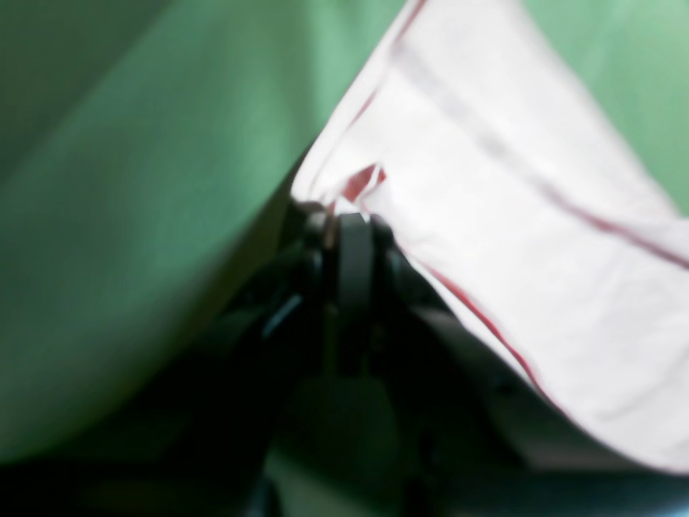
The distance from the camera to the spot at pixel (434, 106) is 24.3 cm.
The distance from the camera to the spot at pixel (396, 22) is 23.4 cm.
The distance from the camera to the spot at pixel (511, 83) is 27.2 cm.
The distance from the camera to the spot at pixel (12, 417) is 15.4 cm.
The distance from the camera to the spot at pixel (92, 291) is 16.7 cm.
